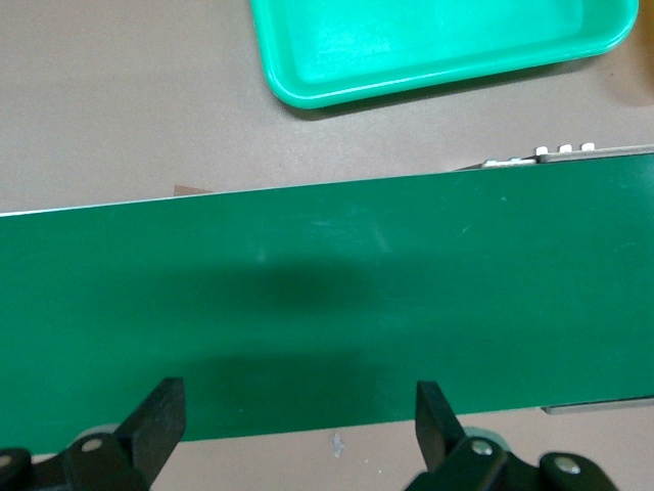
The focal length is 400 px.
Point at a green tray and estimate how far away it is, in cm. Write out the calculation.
Position in the image: (332, 51)
Endpoints: (261, 54), (599, 54)
Size in pixels = 599 - 261 = 338 px
True size ~ 22.9 cm
Distance from the camera = focal length * true size / size in pixels = 400 * 22.9 / 338 = 27.1 cm
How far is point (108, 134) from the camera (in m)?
0.292
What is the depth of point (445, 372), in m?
0.241
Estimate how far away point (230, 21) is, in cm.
28.3
